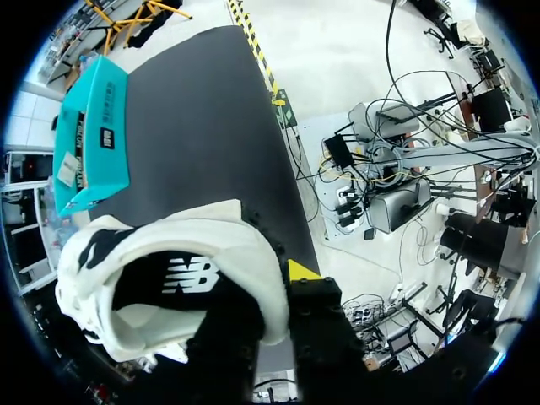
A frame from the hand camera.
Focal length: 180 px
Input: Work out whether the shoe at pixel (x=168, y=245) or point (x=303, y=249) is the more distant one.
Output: Of the shoe at pixel (x=168, y=245) and point (x=303, y=249), the more distant from the viewpoint is point (x=303, y=249).
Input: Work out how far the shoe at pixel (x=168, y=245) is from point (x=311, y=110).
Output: Between the shoe at pixel (x=168, y=245) and point (x=311, y=110), the distance is 123.5 cm.
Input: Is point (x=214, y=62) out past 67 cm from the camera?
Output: no
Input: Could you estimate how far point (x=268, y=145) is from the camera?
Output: The image puts point (x=268, y=145) at a depth of 36.9 cm.
